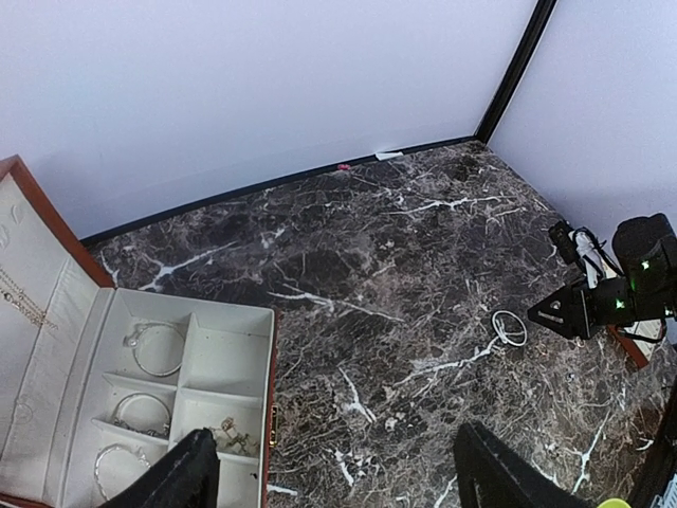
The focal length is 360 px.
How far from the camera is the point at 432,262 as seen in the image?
0.51 m

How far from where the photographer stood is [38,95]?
0.887ft

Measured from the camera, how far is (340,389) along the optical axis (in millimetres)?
369

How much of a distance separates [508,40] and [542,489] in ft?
2.79

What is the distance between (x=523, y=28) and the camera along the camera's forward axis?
2.042 ft

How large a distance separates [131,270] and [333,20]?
0.42m

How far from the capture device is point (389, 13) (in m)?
0.45

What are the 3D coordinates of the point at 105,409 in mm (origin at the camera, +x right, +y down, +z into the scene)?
(-221, 151, 289)

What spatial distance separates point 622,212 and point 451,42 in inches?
20.37

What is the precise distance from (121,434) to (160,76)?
0.38 meters

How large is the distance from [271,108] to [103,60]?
0.790ft

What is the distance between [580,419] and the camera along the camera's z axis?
38.5 centimetres

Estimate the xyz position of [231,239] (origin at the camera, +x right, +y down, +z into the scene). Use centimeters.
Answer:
(-13.0, -2.1, 46.9)

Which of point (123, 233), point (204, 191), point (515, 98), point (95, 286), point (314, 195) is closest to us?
point (95, 286)

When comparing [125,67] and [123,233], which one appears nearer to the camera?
[125,67]

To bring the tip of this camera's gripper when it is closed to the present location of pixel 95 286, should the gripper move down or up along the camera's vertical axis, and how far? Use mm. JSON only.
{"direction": "up", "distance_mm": 23}

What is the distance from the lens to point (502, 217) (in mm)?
624

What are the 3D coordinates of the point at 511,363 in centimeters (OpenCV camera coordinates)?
(24.2, 14.4, 42.8)

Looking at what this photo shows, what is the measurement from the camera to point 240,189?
545 millimetres

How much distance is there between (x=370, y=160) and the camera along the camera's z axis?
665 mm

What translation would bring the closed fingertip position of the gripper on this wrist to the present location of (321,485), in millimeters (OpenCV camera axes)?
(-11, 167, 209)

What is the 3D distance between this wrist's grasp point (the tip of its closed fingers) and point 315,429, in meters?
0.27

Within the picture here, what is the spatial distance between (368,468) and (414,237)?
0.34 metres

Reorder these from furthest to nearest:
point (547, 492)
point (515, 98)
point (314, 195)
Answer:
1. point (515, 98)
2. point (314, 195)
3. point (547, 492)

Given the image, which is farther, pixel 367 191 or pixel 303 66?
pixel 367 191

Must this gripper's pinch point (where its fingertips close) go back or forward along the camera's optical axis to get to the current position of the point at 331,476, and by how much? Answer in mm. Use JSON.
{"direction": "forward", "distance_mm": 216}

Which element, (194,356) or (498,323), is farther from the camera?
(498,323)
